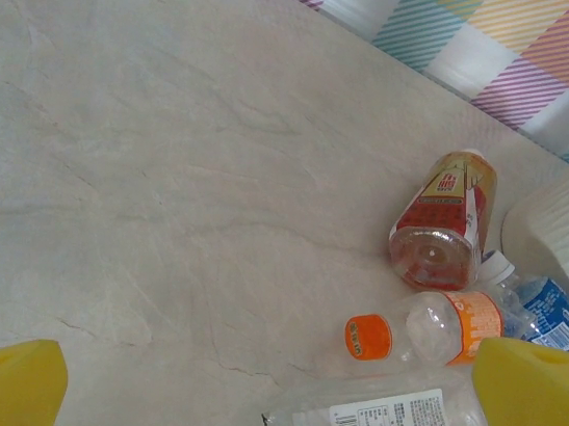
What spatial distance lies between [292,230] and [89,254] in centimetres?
15.9

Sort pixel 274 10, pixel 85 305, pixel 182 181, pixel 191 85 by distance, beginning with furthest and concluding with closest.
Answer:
pixel 274 10, pixel 191 85, pixel 182 181, pixel 85 305

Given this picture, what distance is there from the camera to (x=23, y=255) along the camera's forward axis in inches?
9.74

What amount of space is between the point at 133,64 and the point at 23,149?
0.434 feet

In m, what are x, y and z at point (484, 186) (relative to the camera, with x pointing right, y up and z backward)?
(0.180, 0.024, -0.375)

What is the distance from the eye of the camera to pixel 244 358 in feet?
0.902

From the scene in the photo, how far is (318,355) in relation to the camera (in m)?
0.298

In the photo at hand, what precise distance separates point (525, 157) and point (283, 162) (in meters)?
0.394

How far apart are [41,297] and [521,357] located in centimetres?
25.2

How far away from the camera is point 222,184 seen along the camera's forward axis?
33.9 cm

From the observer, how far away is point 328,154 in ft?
1.355

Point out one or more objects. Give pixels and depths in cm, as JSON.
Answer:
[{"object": "white barcode label", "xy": [386, 425], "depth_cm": 23.8}, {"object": "blue-labelled bottle", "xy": [547, 311], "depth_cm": 34.1}, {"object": "orange-capped bottle", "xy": [428, 324], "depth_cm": 29.0}, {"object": "red-labelled bottle", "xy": [443, 221], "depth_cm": 32.6}]

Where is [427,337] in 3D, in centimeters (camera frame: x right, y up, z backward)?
(9.9, -8.6, -28.9)

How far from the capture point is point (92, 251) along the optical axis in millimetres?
267

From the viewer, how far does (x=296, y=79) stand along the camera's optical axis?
0.453 metres

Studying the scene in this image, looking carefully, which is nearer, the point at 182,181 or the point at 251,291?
the point at 251,291

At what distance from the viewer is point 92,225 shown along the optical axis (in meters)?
0.275

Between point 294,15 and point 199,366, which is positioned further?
point 294,15
